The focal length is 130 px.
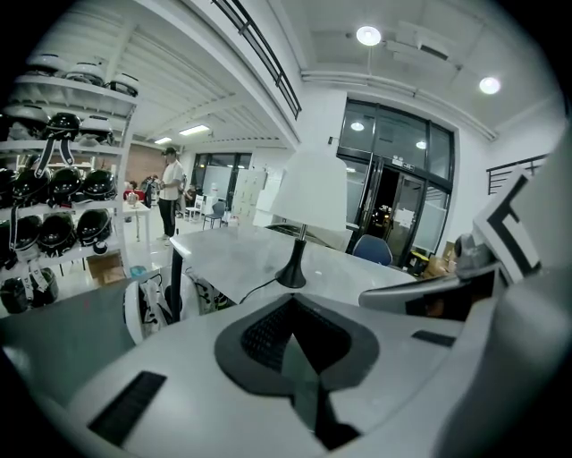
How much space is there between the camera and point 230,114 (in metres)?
2.362

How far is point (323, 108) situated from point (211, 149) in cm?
394.2

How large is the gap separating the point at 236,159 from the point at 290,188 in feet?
15.081

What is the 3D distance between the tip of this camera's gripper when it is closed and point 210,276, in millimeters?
321

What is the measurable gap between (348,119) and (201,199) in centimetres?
499.8

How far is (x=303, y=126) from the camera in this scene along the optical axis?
316.9cm

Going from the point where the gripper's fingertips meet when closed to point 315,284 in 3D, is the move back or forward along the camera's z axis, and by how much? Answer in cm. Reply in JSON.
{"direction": "forward", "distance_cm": 31.2}

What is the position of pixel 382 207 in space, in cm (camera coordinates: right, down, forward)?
(239.5, -54.3, 304.6)

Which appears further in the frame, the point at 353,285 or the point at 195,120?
the point at 195,120

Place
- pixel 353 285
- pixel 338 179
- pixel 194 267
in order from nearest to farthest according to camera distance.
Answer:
pixel 338 179, pixel 194 267, pixel 353 285

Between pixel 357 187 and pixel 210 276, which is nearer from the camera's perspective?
pixel 210 276

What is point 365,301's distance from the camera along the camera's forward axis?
0.366 ft

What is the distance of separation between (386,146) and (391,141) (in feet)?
0.787

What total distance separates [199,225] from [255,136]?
302.0 centimetres

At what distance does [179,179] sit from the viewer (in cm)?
197.8

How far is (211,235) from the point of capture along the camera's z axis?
601mm

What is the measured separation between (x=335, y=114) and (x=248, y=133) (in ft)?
8.033

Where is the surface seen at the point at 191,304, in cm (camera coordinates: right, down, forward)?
(-57.9, 45.8, 64.7)

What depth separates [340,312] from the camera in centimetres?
7.2

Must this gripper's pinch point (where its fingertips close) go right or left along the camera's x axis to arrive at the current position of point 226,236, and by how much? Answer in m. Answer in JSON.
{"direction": "left", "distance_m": 0.318}

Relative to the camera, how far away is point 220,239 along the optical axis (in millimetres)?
592

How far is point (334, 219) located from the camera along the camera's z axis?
0.299m

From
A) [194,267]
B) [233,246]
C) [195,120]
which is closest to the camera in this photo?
[194,267]

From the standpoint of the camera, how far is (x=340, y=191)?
1.012 ft

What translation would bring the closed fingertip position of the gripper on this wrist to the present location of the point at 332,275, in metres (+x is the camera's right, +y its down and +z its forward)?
(0.164, 0.132, 0.396)

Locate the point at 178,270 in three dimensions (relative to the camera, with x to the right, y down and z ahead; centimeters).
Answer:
(-48.2, 18.6, 48.4)
